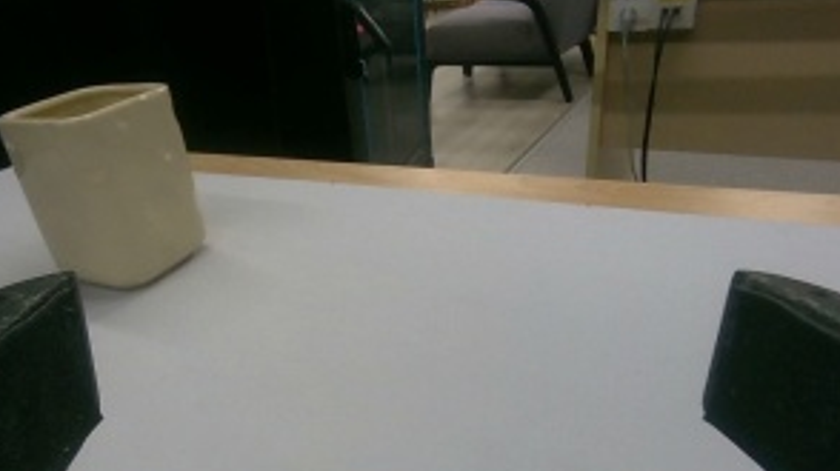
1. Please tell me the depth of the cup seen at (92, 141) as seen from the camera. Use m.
Roughly 0.336 m.
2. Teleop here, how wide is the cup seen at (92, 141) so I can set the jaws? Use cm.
About 9.7 cm, judging by the image.
